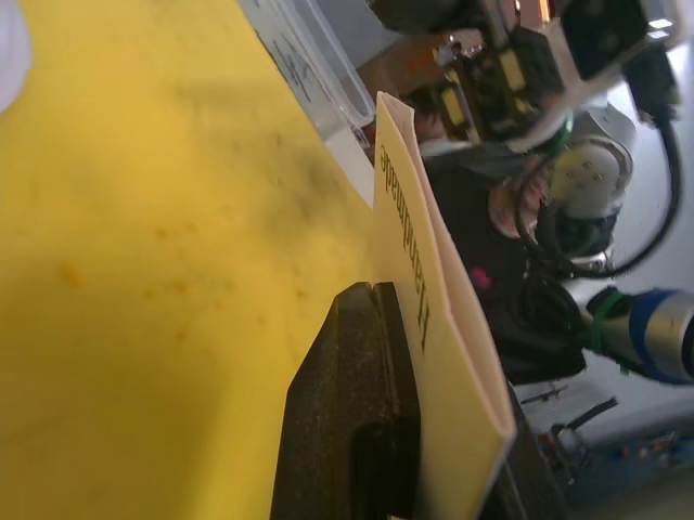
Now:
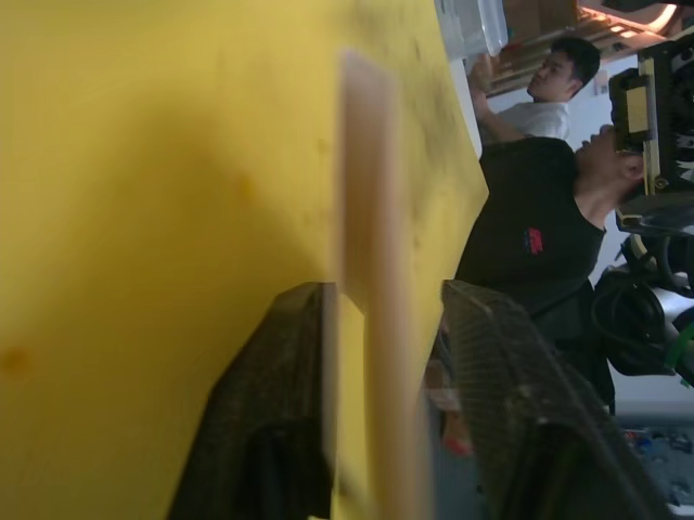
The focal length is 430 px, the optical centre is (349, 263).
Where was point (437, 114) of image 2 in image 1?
[313, 184]
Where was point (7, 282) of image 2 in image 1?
out of view
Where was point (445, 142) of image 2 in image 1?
[327, 205]
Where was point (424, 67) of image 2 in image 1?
[290, 149]
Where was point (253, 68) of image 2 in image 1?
[74, 186]
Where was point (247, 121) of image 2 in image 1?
[70, 226]
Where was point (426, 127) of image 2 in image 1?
[300, 197]
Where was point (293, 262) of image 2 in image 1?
[130, 326]
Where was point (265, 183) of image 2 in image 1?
[93, 269]
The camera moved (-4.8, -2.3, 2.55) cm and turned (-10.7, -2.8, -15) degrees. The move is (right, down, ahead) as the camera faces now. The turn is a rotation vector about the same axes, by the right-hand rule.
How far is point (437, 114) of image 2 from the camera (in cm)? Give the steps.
Match in image 1: (313, 184)
Lens distortion: small
With the camera's turn undone = (313, 184) rotated by (10.7, 2.8, 15) degrees = (366, 94)
Parallax in x = 366 - 437 = -71 px
Pixels from centre = 366 - 349 = 17 px
Depth = (focal length * move right - pixels from centre * move ahead) / parallax = (430 * (-4.8) - 17 * 2.55) / (-71) = (-2064 - 43.35) / (-71) = -2107.35 / (-71) = 29.7 cm
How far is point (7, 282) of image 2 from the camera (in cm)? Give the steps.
Match in image 1: out of view, so can't triangulate
Depth ~ 5.7 cm
